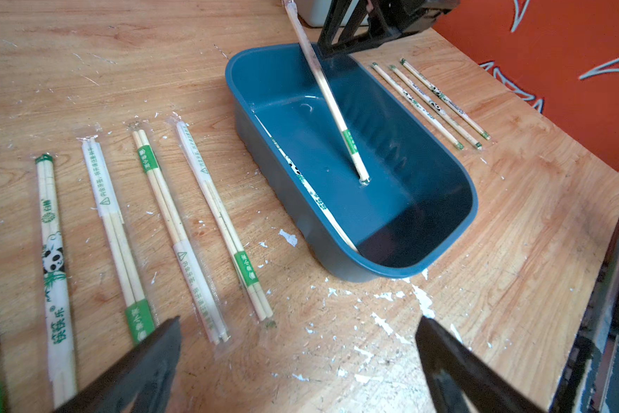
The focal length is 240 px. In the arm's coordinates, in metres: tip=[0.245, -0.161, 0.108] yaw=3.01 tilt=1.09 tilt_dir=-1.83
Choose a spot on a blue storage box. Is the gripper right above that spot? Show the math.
Blue storage box: at (403, 217)
Where the gripper would land: (266, 347)
Offset right in the image ≈ 0.143 m
Offset up in the image ≈ 0.117 m
Image right, in the arm's axes = (cos(yaw), sin(yaw)) = (cos(3.01), sin(3.01)) = (-0.991, 0.131)
Image up, in the arm's axes = (-sin(yaw), cos(yaw)) = (-0.131, -0.991)
Move = offset right · image right + offset up · image up = 0.143 · (-0.991, 0.131) + 0.117 · (-0.131, -0.991) = (-0.157, -0.097) m
Target = tip + move = (0.245, -0.161) + (-0.157, -0.097) = (0.088, -0.258) m
Distance to move = √((-0.157)² + (-0.097)²) = 0.185 m
Lined up (within 0.02 m)? 0.185 ≥ 0.02, so no
